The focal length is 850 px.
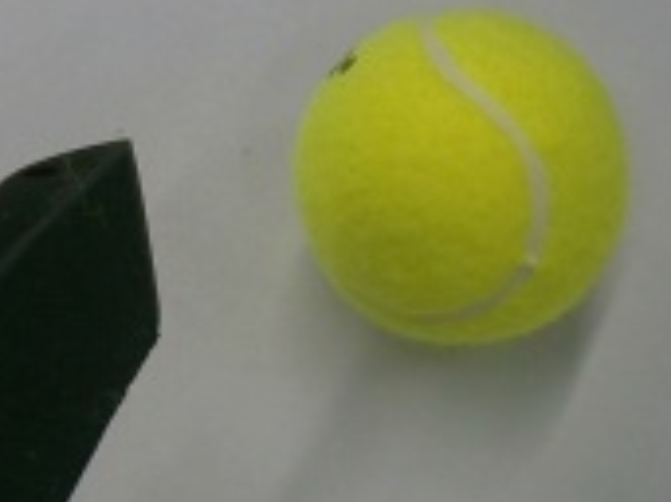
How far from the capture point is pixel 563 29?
0.233 meters

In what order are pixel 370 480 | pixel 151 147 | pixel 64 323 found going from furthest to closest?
pixel 151 147, pixel 370 480, pixel 64 323

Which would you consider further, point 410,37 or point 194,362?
point 194,362

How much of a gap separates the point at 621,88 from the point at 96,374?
17.9 centimetres

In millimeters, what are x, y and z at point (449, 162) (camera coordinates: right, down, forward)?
(19, -15, 140)

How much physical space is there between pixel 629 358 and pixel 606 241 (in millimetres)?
49

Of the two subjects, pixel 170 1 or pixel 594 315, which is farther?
pixel 170 1

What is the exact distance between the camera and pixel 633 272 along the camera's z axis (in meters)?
0.201

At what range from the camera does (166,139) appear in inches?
8.39

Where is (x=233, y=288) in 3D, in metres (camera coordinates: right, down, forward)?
(-0.022, 0.008, 0.196)

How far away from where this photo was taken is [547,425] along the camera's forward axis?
0.602ft

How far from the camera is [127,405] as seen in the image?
184 mm

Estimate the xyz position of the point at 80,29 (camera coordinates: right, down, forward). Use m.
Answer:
(-0.063, -0.056, 0.227)

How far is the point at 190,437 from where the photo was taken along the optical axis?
18.1cm

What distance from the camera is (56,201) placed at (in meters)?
0.085

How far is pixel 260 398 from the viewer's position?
185 millimetres

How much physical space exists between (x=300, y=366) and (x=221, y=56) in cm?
8.6

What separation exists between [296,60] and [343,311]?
0.232ft

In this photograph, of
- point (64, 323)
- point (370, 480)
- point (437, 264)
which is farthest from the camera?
point (370, 480)

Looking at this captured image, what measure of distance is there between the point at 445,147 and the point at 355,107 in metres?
0.019

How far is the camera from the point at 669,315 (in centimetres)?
19.6

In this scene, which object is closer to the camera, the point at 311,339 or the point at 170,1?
the point at 311,339

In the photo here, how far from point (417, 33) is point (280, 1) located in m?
0.091
